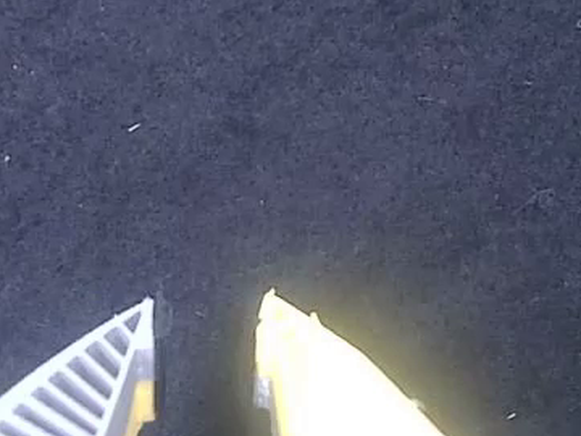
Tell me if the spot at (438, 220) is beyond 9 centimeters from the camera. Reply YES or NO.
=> YES
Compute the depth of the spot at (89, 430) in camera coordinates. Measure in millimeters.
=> 96 millimeters
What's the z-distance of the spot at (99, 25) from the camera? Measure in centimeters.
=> 14.9 centimeters
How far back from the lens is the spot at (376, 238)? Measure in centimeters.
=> 15.5 centimeters
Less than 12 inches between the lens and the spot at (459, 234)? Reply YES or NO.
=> YES
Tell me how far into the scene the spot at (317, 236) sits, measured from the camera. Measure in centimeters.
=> 15.3 centimeters
